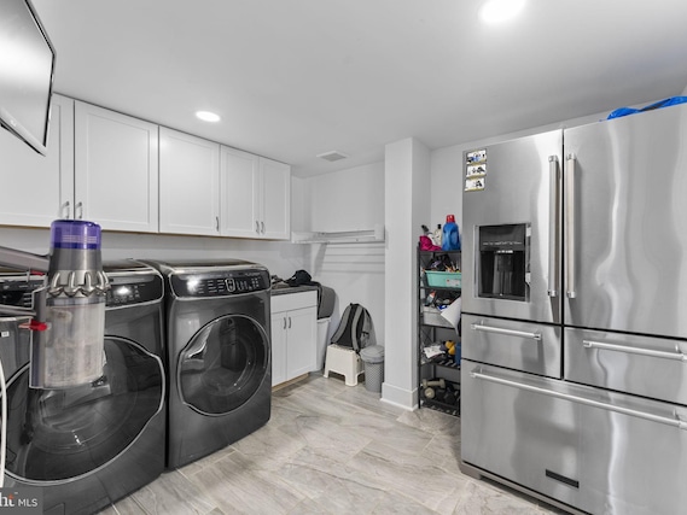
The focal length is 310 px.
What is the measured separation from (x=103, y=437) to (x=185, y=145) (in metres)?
2.05

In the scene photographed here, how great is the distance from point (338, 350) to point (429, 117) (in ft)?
7.55

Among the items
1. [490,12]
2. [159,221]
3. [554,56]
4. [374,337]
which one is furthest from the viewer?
[374,337]

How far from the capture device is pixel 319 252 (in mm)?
3865

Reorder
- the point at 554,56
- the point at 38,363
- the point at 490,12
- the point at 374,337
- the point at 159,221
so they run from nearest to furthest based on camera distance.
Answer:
the point at 38,363
the point at 490,12
the point at 554,56
the point at 159,221
the point at 374,337

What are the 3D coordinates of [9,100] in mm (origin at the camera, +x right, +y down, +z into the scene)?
(-761, -357, 714)

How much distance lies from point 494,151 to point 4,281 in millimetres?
2363

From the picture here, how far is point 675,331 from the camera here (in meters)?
1.29

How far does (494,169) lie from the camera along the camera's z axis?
1.73m

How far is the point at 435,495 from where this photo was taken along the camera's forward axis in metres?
1.67

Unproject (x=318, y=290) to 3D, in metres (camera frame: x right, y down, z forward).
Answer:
(-0.27, 0.35, 3.34)

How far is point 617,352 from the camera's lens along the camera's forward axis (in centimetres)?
140

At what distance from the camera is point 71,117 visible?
1.95 meters

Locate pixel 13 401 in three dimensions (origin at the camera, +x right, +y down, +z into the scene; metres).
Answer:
(-1.34, 0.58, 1.27)

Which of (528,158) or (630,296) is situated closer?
(630,296)

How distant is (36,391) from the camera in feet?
4.49

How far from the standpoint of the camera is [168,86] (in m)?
1.84

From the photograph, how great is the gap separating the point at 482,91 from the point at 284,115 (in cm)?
131

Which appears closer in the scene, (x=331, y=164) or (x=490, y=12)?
(x=490, y=12)

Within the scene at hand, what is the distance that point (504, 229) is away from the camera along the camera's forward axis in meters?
1.74

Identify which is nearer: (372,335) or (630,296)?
(630,296)

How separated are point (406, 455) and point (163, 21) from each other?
2.66 m

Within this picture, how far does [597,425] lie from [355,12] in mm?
2118
